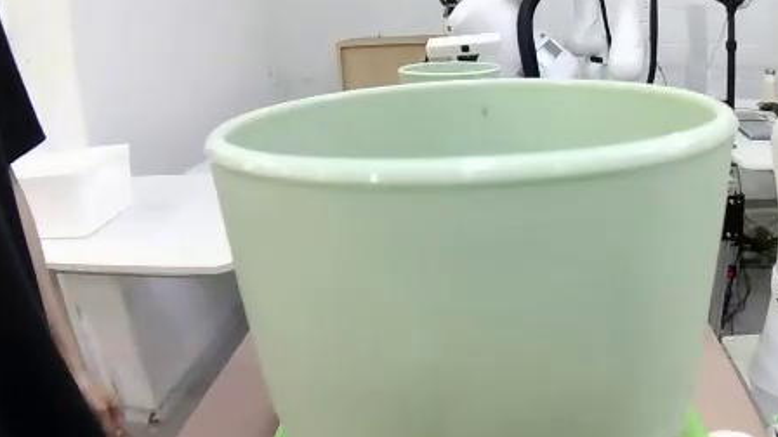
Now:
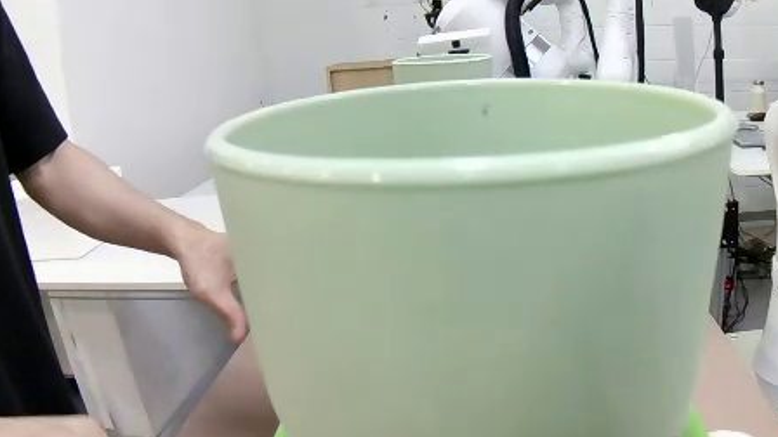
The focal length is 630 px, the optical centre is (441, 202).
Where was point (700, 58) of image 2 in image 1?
[713, 43]
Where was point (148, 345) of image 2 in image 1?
[153, 317]
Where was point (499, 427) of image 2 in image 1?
moved
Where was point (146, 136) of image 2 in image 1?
[155, 109]
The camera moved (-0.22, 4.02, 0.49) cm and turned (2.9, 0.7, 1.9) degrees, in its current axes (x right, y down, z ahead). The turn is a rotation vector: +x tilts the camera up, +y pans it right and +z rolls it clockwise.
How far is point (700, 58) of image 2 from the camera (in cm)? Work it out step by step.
Same point in image 1: (713, 43)
Lens distortion: too large to triangulate
Depth ≈ 300.4 cm
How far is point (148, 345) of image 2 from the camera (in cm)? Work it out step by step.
Same point in image 1: (153, 317)
Lens distortion: too large to triangulate
Depth ≈ 205.6 cm
